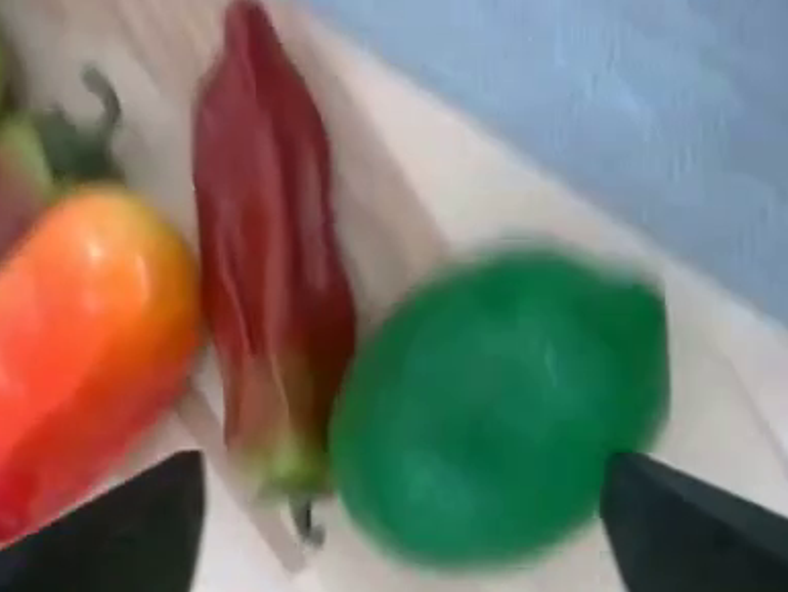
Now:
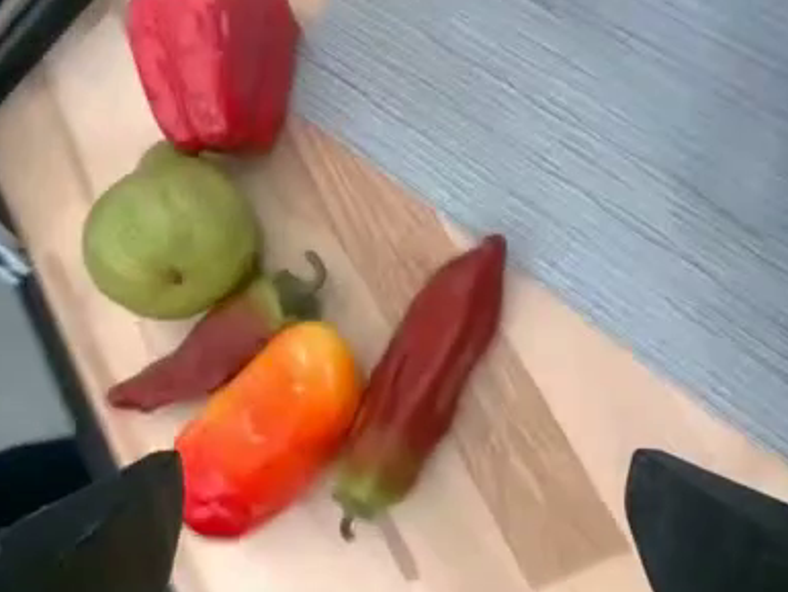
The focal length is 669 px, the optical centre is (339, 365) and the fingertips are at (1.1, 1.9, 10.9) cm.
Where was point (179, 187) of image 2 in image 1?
out of view
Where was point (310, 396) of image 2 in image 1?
[111, 311]
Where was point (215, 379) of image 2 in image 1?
out of view
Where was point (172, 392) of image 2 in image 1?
out of view
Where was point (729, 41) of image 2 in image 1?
out of view
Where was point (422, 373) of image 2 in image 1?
[265, 239]
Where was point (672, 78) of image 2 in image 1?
out of view
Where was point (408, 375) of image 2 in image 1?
[249, 249]
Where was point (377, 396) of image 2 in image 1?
[226, 301]
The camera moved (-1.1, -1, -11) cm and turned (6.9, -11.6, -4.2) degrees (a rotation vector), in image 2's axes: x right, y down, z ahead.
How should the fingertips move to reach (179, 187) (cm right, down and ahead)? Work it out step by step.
Match in image 1: out of view, so can't triangulate
Estimated depth: about 31.2 cm
Right of the camera = (x - centre x) * depth / focal length = (179 - 339) * 31.2 / 669 = -7.5 cm
Down from the camera = (y - centre y) * depth / focal length = (187 - 365) * 31.2 / 669 = -8.3 cm
Offset = (right, down, depth) - fingertips = (-7.5, -8.3, 31.2) - (1.1, 1.9, 10.9) = (-8.6, -10.2, 20.3) cm
Between the fingers? no
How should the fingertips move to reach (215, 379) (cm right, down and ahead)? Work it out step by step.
Match in image 1: out of view, so can't triangulate
Estimated depth: about 32.5 cm
Right of the camera = (x - centre x) * depth / focal length = (215 - 339) * 32.5 / 669 = -6.0 cm
Down from the camera = (y - centre y) * depth / focal length = (379 - 365) * 32.5 / 669 = 0.7 cm
Offset = (right, down, depth) - fingertips = (-6.0, 0.7, 32.5) - (1.1, 1.9, 10.9) = (-7.1, -1.2, 21.6) cm
Between the fingers? no
